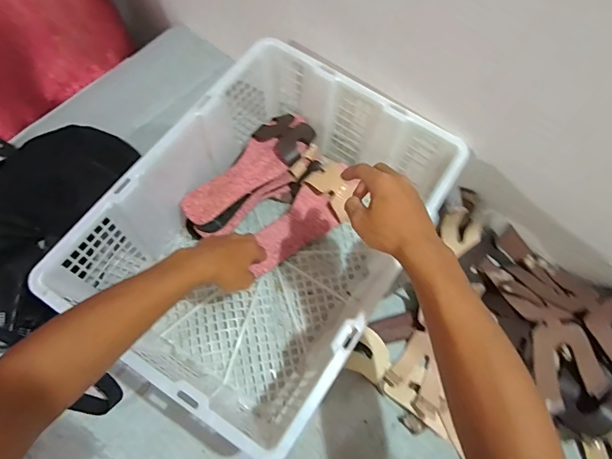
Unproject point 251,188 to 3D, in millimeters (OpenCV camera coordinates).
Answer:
(-84, -63, 663)

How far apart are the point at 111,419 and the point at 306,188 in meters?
0.435

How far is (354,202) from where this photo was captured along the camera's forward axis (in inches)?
18.19

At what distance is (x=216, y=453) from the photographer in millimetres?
562

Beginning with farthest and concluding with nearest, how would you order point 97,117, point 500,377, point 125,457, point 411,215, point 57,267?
point 97,117, point 125,457, point 57,267, point 411,215, point 500,377

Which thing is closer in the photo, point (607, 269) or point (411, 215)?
point (411, 215)

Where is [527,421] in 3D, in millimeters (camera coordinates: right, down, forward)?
(159, 138, 304)

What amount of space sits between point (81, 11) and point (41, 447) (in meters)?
0.726

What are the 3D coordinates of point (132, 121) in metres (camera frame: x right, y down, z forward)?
(-0.305, -0.190, 0.761)

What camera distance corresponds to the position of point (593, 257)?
22.89 inches

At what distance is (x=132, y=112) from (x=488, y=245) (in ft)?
2.107

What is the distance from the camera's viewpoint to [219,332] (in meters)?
0.625

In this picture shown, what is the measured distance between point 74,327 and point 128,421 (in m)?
0.275

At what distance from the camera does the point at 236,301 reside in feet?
2.120

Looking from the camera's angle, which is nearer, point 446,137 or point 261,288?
point 446,137

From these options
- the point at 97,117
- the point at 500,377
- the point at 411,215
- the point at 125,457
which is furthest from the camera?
the point at 97,117

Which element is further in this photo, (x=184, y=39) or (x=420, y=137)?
(x=184, y=39)

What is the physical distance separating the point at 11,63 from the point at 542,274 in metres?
0.909

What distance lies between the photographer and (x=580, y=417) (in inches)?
20.77

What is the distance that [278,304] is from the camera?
65.0 centimetres

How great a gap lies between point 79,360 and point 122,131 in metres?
0.498

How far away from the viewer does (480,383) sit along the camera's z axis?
327 millimetres

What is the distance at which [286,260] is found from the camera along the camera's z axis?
2.218 feet
